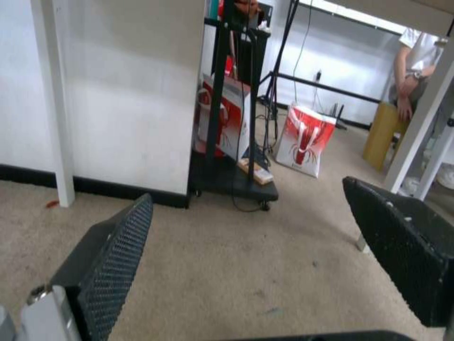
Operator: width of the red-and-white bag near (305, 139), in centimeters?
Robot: 27.0 centimeters, roughly.
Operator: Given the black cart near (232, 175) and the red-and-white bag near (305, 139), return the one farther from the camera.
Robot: The farther one is the red-and-white bag.
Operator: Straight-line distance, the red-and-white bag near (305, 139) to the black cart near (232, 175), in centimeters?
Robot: My estimate is 58.3 centimeters.
